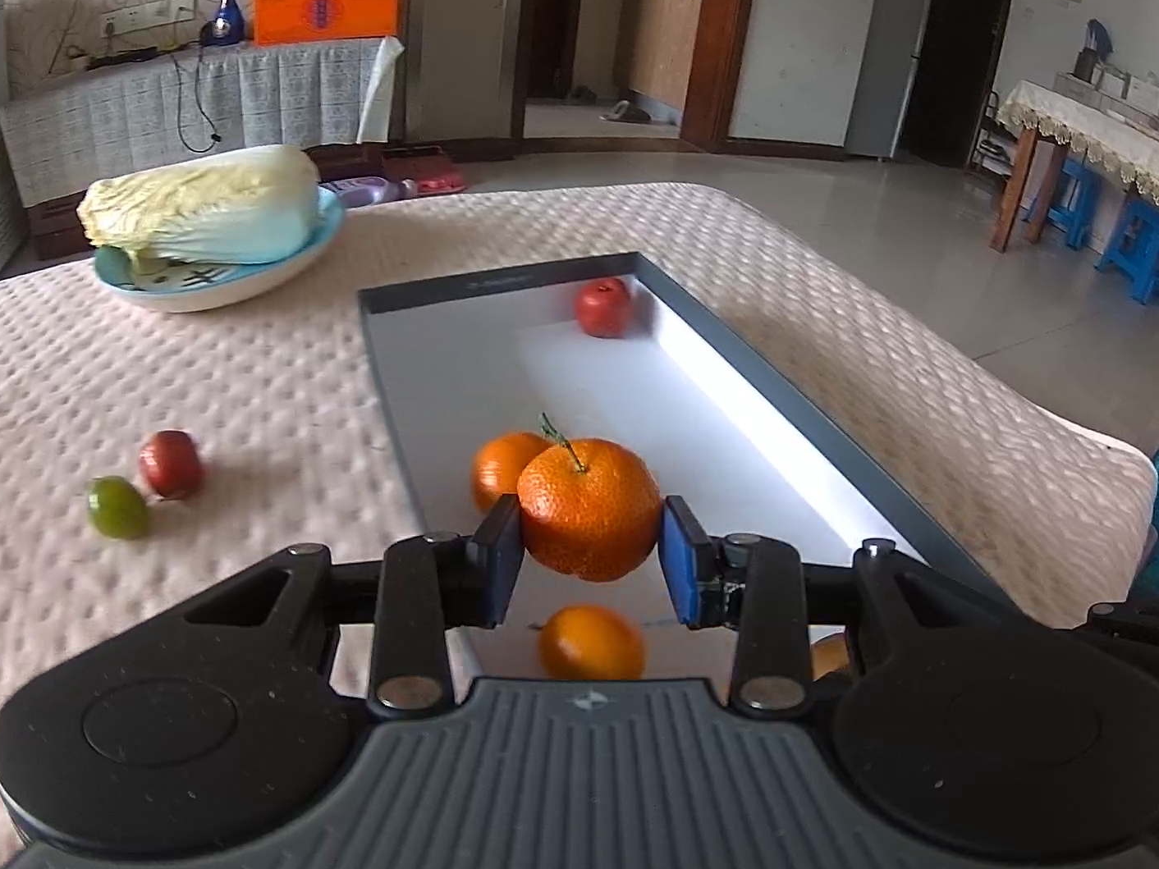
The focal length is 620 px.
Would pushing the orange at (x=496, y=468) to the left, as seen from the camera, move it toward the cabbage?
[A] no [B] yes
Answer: [B]
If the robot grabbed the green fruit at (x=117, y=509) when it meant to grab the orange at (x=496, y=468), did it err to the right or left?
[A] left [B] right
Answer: [A]
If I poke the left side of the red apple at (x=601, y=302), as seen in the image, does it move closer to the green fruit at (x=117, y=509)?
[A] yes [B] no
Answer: [B]
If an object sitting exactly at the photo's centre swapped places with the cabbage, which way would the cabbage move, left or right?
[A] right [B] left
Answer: [A]
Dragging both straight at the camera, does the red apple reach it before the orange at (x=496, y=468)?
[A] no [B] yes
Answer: [A]
